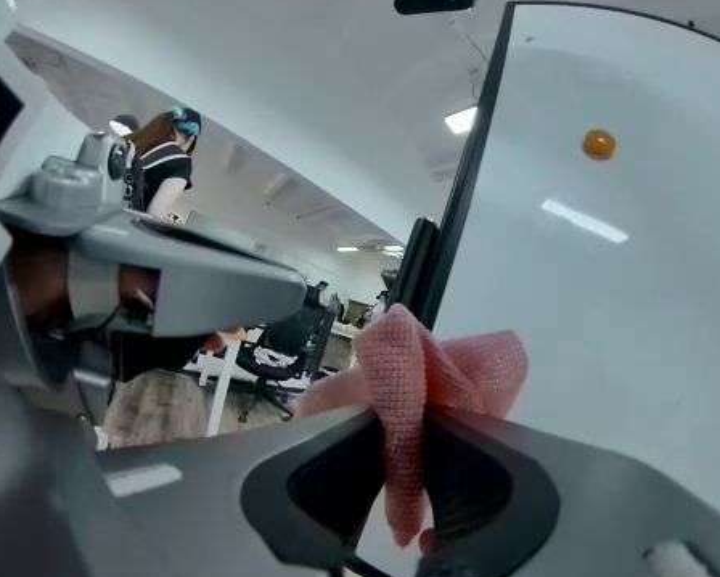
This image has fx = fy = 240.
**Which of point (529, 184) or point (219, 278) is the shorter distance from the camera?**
Point (219, 278)

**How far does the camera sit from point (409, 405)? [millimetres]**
88 millimeters

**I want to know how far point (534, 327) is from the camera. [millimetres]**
151 millimeters

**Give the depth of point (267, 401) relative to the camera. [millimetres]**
1909 millimeters

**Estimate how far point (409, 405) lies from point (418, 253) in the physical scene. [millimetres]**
141 millimeters

